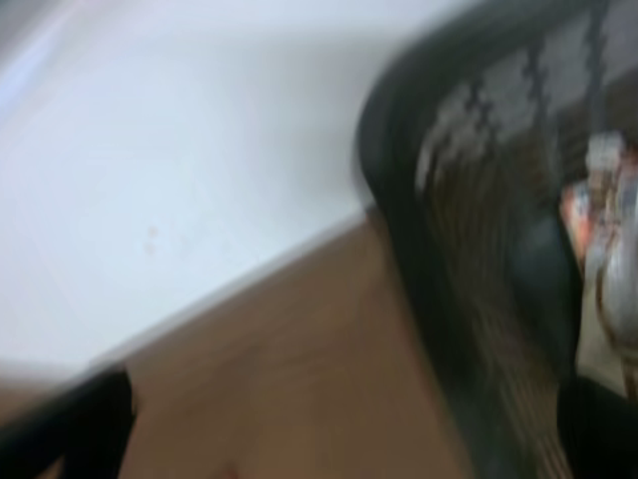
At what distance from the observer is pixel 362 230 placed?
54.8cm

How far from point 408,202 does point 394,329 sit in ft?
0.970

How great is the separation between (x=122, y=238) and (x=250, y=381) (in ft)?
0.780

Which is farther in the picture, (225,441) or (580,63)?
(225,441)

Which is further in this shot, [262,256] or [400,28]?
[262,256]

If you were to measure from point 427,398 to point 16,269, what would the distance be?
1.473 feet

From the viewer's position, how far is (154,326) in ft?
2.123

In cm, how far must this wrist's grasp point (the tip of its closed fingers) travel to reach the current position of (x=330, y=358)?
43.2

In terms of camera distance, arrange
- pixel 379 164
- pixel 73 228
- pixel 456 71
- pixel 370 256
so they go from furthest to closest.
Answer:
pixel 370 256, pixel 73 228, pixel 456 71, pixel 379 164

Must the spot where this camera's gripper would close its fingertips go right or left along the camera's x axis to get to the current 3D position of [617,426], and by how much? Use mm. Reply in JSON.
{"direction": "right", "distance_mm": 45}

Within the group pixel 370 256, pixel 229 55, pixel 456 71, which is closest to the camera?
pixel 456 71

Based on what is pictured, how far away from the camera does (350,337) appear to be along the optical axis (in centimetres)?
50.8

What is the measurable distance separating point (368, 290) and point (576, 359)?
23.4cm

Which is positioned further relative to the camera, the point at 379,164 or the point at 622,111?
the point at 622,111

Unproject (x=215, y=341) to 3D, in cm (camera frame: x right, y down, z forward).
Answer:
(-14.3, 14.3, 61.5)

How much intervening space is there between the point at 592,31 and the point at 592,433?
0.247 m

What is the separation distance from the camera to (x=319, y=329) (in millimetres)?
534

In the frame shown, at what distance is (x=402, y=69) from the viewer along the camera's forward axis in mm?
240

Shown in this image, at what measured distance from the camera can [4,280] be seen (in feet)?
1.573

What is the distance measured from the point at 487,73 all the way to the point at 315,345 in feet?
1.234

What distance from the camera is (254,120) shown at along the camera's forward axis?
37.4 centimetres

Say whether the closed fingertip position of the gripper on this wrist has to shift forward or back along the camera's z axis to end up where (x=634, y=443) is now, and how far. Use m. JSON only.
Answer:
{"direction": "back", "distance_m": 0.029}

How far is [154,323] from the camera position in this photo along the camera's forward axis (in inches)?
25.18

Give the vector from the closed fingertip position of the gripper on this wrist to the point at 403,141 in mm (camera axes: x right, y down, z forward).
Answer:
(42, -89, 145)

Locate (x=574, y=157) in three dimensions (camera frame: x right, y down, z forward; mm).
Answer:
(202, -65, 326)

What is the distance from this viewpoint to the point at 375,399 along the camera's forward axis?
467 millimetres

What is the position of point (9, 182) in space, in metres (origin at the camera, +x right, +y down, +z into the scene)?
(-0.259, -0.047, 0.378)
